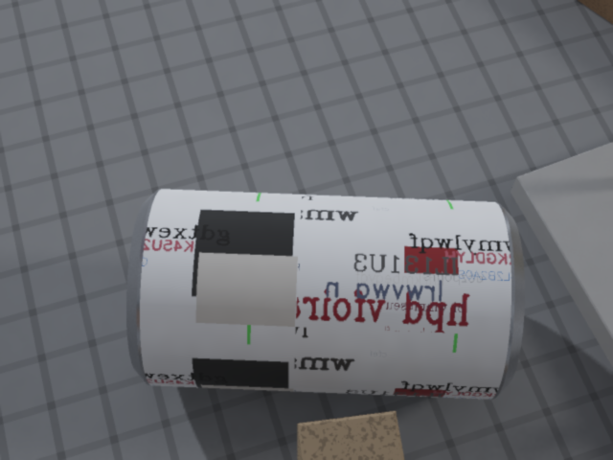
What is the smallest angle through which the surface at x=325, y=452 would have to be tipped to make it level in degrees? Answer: 0°
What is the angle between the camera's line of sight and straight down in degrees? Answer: 27°
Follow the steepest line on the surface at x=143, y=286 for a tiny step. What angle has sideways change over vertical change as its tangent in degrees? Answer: 65°
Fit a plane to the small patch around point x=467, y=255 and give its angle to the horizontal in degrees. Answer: 3°
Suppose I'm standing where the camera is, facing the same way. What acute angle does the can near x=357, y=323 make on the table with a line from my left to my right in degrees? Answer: 2°
